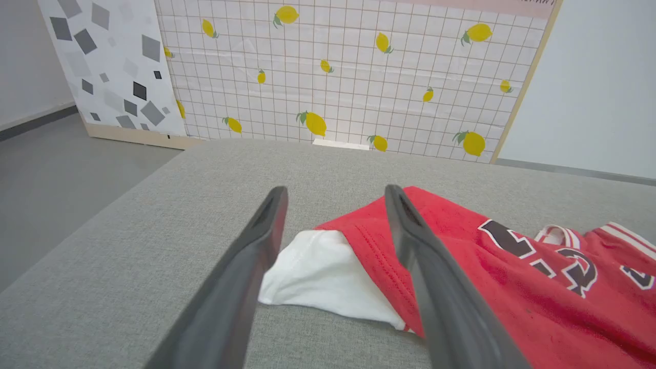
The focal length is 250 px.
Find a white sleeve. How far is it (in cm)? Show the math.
Pixel: (318, 271)
Endpoints: (331, 311), (345, 237)
Size in pixels = sqrt((345 - 331)**2 + (311 - 237)**2) = 75 px
Actual size ~ 5.9 cm
Depth = focal length * actual size / size in pixels = 250 * 5.9 / 75 = 19.7 cm
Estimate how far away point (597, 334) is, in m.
0.168
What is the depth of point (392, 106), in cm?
87.6
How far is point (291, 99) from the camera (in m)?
0.916
